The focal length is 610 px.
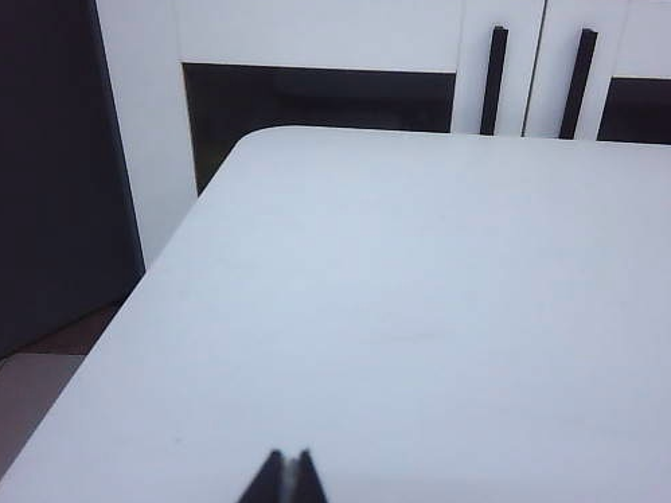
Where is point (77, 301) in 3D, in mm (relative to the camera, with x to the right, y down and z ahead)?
(-599, 116, 1443)

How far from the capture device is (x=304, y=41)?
556mm

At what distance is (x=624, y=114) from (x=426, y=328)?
38.3cm

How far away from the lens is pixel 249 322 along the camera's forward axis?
0.313m

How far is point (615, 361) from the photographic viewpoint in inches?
11.41

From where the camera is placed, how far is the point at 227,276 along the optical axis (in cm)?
34.7

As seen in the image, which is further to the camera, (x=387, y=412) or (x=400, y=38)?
(x=400, y=38)

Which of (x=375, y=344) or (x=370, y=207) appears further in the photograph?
(x=370, y=207)

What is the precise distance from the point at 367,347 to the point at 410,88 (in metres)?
0.346

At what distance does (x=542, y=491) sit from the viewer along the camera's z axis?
22.9 centimetres

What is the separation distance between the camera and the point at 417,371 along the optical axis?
0.925 ft

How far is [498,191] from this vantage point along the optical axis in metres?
0.443

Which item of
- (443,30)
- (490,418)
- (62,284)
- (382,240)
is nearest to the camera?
(490,418)

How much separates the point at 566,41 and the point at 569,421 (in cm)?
39.6

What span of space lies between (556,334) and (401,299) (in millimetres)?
80

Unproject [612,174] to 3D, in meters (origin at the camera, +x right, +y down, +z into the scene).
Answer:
(0.216, -0.060, 0.471)

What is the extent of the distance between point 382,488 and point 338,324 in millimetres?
97

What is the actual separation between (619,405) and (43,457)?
236mm

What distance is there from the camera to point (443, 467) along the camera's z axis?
0.780 feet

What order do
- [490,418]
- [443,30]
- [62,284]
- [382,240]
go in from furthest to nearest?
[62,284] > [443,30] > [382,240] > [490,418]

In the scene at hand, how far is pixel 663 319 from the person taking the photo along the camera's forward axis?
31.7 centimetres

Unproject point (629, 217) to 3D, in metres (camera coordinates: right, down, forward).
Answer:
(0.200, -0.023, 0.412)
